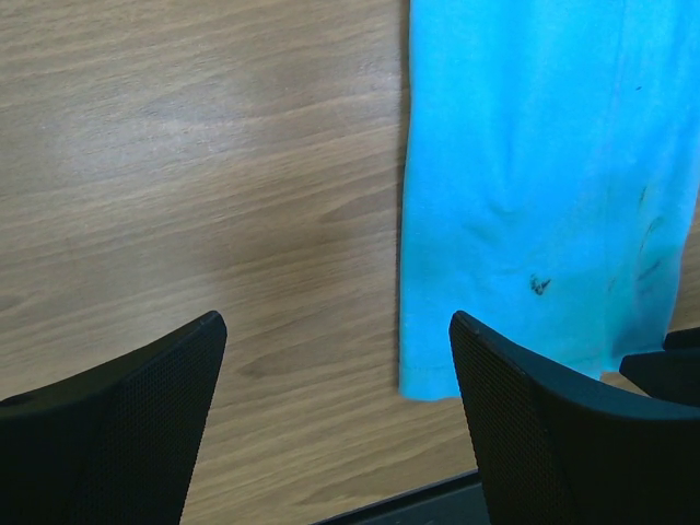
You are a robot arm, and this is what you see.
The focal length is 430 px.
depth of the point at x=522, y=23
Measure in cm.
20.7 centimetres
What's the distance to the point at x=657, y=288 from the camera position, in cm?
25.5 centimetres
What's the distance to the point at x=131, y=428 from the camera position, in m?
0.089 metres
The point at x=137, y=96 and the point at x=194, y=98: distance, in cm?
2.4 centimetres
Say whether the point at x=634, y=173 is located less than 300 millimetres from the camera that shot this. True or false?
True
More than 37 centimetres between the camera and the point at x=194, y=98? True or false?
False
